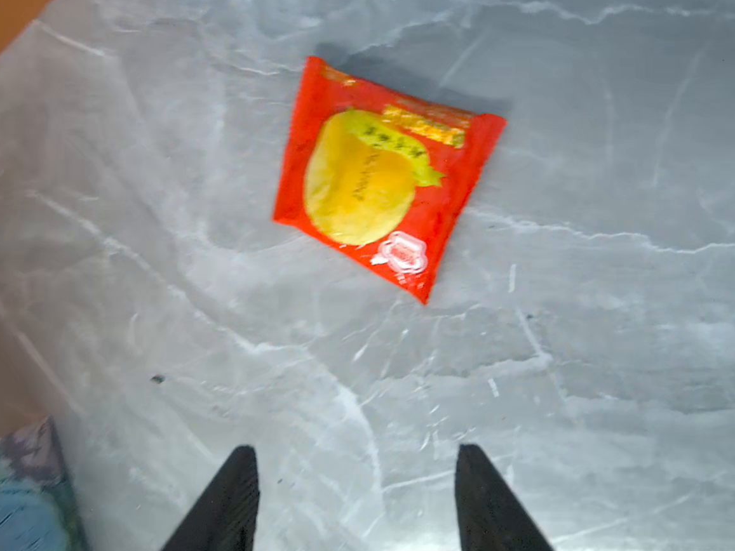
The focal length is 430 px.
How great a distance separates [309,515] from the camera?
0.821 ft

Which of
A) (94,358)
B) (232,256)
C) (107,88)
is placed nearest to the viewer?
(232,256)

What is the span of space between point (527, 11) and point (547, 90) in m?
0.034

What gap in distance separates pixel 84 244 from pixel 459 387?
11.73 inches

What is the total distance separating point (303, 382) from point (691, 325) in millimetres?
180

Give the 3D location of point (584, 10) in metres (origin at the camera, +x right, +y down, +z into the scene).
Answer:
(0.090, -0.102, 0.168)

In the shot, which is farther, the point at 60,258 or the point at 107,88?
the point at 60,258

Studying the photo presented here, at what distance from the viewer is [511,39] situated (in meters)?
0.181

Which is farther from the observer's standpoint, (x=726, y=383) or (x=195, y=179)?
(x=195, y=179)

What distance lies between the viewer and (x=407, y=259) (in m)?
0.202

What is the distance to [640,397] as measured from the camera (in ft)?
0.580

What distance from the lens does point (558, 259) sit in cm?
18.4

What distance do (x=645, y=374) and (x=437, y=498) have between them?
0.106 m

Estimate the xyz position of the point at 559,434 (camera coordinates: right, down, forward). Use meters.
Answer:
(0.081, 0.062, 0.191)

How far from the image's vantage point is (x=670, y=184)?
16.4 centimetres

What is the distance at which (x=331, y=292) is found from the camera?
232 millimetres

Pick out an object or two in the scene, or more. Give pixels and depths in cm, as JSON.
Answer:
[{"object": "small red snack packet", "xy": [380, 178], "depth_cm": 20.0}]

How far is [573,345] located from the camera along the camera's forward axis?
0.185m
